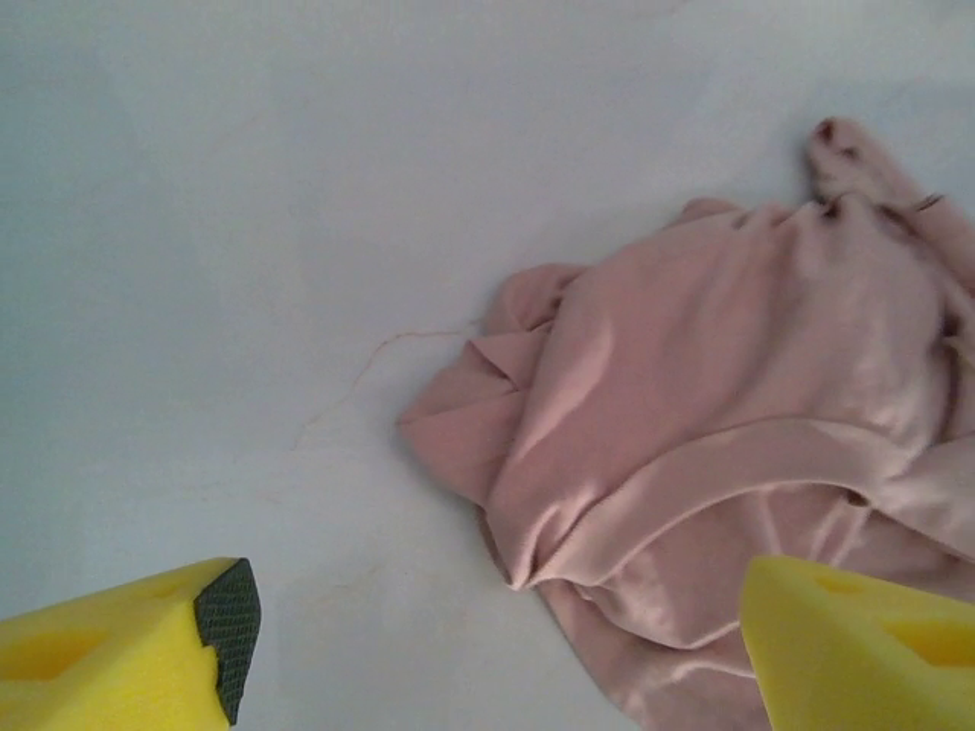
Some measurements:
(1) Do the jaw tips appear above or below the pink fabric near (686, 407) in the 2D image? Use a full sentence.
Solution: In the 2D image, the jaw tips are below the pink fabric near (686, 407).
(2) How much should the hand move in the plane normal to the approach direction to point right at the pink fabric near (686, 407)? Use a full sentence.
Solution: To line the gripper up with the pink fabric near (686, 407) in its own frame, it should move 8.3 centimeters to the right and 5.8 centimeters down.
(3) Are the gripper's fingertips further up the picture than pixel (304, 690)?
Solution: Yes.
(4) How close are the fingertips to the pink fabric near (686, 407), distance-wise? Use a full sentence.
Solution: The separation between the fingertips and the pink fabric near (686, 407) measures 18.8 centimeters.
